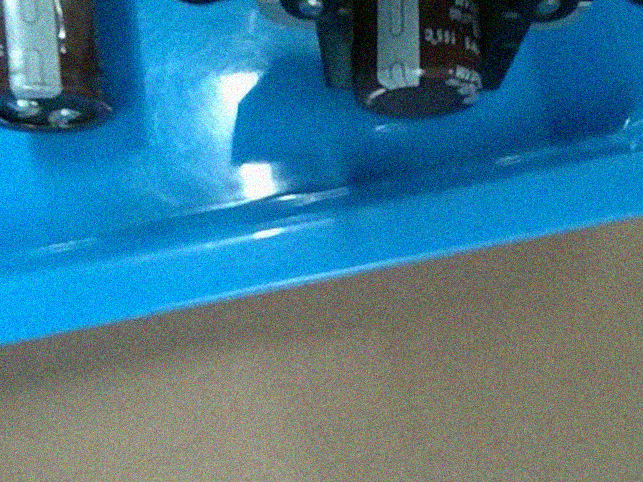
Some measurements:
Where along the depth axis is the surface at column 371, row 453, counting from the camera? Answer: Roughly 15.1 cm from the viewpoint.
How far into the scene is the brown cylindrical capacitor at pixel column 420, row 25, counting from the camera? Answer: That's 12.3 cm.
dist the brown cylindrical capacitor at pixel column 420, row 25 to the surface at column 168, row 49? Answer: That's roughly 7.3 cm.
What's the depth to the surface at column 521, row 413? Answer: I'd estimate 14.9 cm.
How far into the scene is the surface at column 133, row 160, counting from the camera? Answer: That's 16.2 cm.
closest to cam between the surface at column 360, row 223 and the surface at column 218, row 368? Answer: It looks like the surface at column 360, row 223 is nearer.
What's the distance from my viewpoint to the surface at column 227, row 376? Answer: The depth is 15.6 cm.
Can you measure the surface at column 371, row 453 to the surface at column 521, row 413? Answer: That's roughly 3.9 cm.
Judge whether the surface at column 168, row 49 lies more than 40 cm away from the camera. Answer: No.
